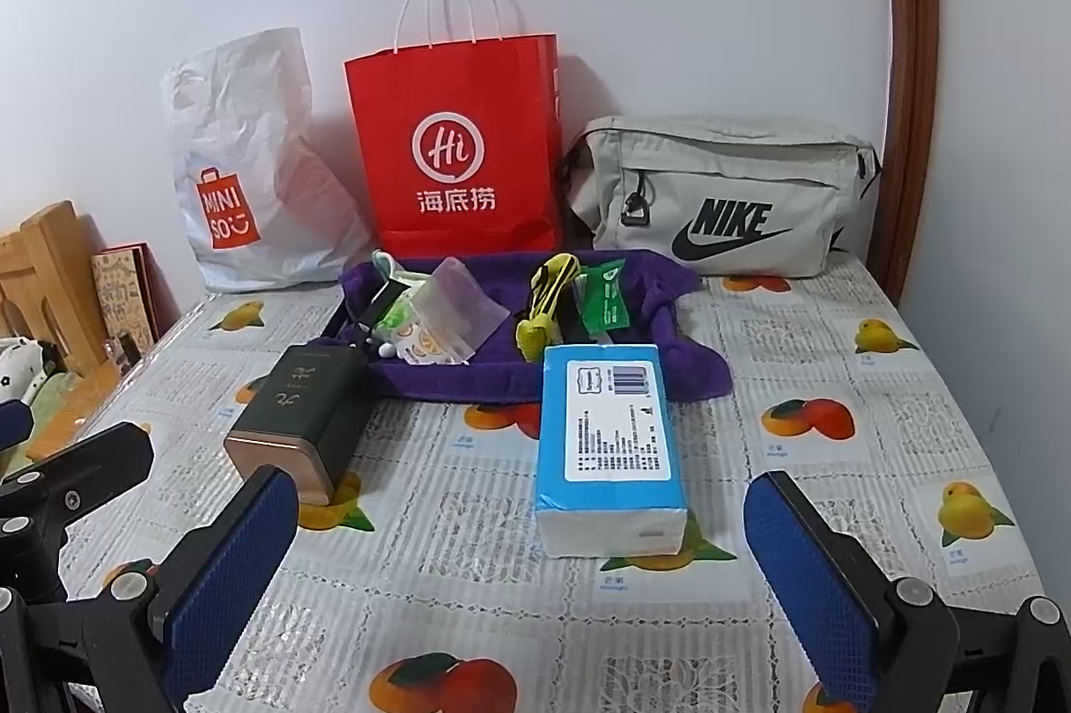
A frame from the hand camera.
(1) Direction check: does moving the dark green tin @ (x=305, y=416) to the blue tissue pack mean going left or right in the image?
A. right B. left
Solution: A
(2) Horizontally, relative to the blue tissue pack, is the purple cloth @ (x=424, y=377) left or right in the picture?
A. left B. right
Solution: A
(3) Do you think the blue tissue pack is too wide for the gripper fingers if they open to 11 cm?
A. No B. Yes
Solution: A
